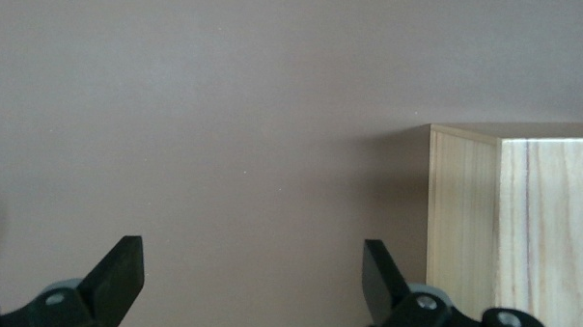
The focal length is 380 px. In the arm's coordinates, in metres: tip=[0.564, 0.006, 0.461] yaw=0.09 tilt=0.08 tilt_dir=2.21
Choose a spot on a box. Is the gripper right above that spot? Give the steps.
Box: pixel (506, 223)
Spot straight below the gripper: (282, 150)
Error right in the image ≈ 0.253 m
Error up in the image ≈ -0.062 m
Image right, in the arm's axes = (cos(yaw), sin(yaw)) = (cos(0.09), sin(0.09)) = (0.996, 0.090)
Image up, in the arm's axes = (-sin(yaw), cos(yaw)) = (-0.090, 0.996)
Move = error right × image right + error up × image up = 0.253 × (0.996, 0.090) + (-0.062) × (-0.090, 0.996) = (0.258, -0.039) m
Target = tip + move = (0.564, 0.006) + (0.258, -0.039) = (0.822, -0.033) m
Distance to move = √(0.258² + (-0.039)²) = 0.261 m
Lined up (within 0.02 m)? 0.261 ≥ 0.02, so no
